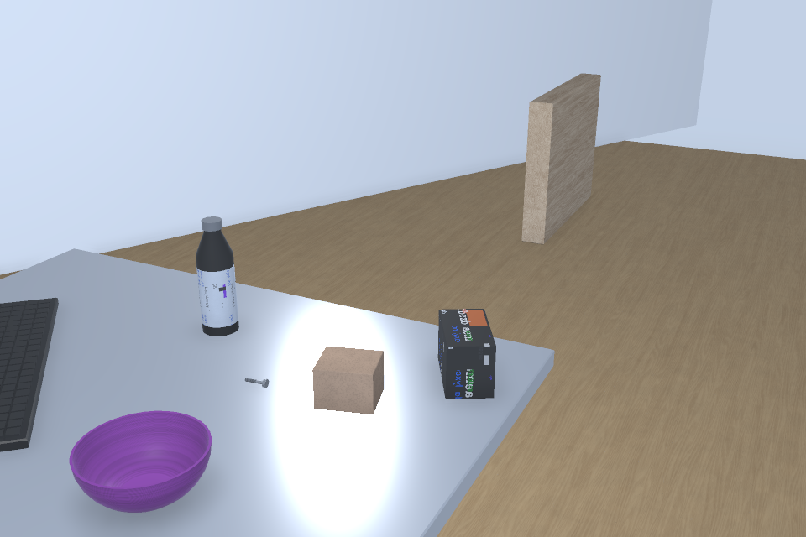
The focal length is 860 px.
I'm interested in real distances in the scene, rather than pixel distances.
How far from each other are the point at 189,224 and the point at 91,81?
734 mm

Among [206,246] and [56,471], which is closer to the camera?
[56,471]

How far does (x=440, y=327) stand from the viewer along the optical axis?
1.205 meters

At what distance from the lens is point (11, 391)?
44.63 inches

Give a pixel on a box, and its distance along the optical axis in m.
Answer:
[348, 380], 1.099 m

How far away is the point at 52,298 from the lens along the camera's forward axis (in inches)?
55.82

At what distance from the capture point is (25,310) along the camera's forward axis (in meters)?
1.365

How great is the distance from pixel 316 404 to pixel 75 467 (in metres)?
0.313

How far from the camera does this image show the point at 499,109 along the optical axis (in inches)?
182.84

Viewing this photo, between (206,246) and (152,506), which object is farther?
(206,246)

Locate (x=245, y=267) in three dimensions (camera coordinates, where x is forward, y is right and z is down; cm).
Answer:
(341.7, -62.3, -0.5)

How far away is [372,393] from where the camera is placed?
1100 millimetres

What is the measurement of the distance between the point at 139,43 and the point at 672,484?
2553 millimetres

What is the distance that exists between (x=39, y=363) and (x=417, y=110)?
329.3 centimetres

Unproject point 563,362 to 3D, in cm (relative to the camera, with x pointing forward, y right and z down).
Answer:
(268.9, 50.1, 29.2)

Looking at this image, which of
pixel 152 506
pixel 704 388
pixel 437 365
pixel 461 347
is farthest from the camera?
pixel 704 388

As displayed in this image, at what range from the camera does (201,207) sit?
3.770 metres

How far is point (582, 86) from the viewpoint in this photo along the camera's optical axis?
3782 mm
